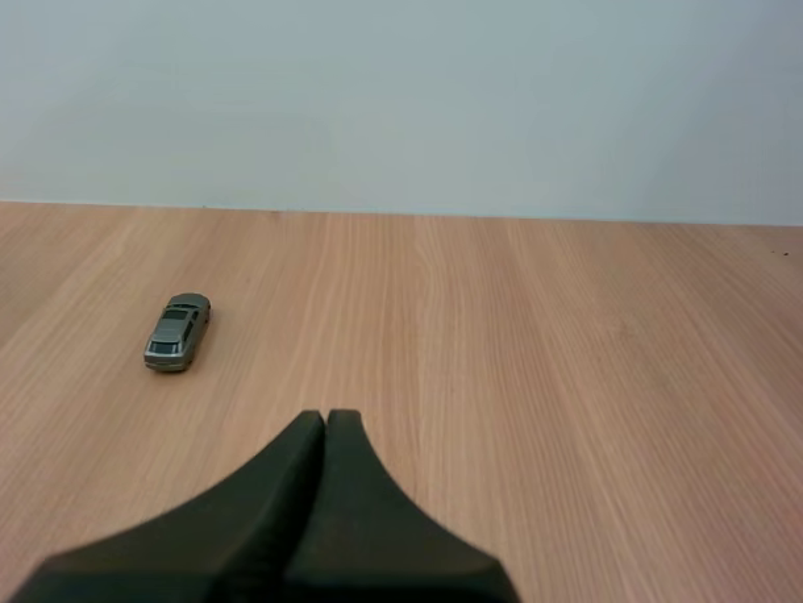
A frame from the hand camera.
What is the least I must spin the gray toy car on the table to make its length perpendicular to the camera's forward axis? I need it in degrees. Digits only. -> 90
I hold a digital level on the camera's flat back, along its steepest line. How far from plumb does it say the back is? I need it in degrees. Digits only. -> 36
